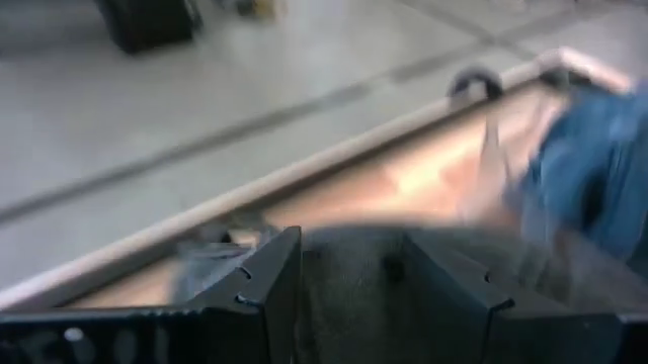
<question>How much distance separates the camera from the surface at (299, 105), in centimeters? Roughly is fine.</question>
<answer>197</answer>
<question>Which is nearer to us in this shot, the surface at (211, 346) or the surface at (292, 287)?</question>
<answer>surface at (211, 346)</answer>
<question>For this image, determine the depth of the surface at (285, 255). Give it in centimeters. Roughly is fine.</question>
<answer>8</answer>
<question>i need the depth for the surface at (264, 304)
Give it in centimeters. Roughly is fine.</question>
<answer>6</answer>
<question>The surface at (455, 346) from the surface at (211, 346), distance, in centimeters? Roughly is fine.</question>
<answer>6</answer>
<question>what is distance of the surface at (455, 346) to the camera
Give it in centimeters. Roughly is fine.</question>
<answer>7</answer>
